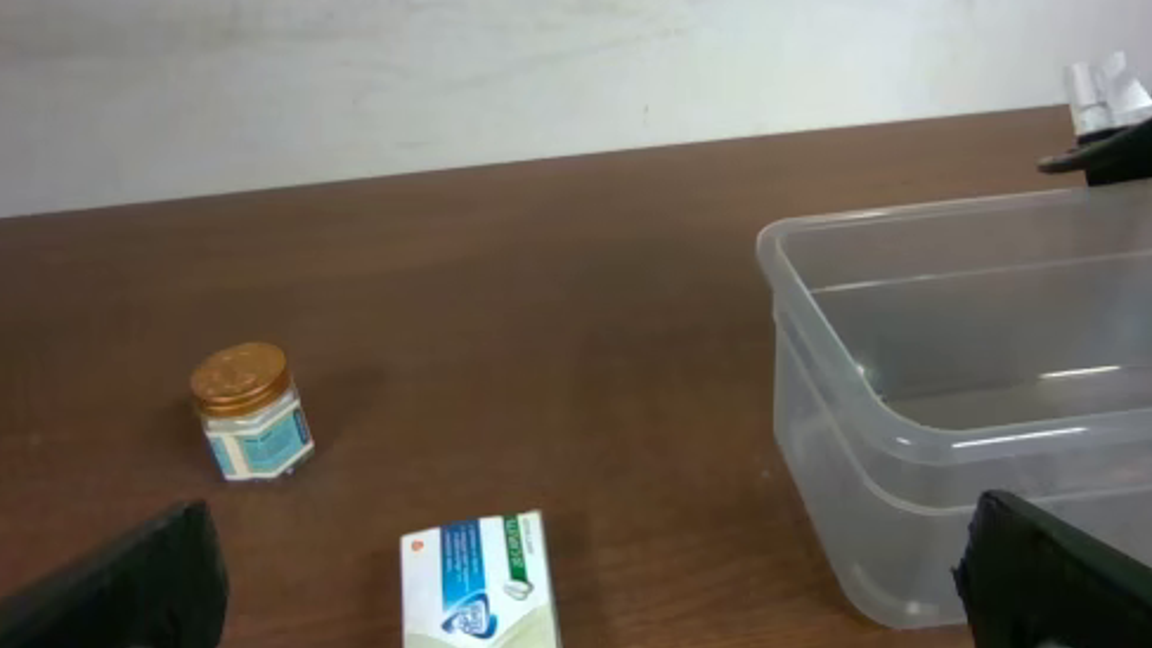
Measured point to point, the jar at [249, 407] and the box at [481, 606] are 13.8 centimeters apart.
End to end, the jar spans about 5.9 centimeters.
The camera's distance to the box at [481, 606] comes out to 24.9 centimeters.
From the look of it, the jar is 31.7 centimeters from the camera.
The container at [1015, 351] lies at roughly 34.4 centimeters from the camera.
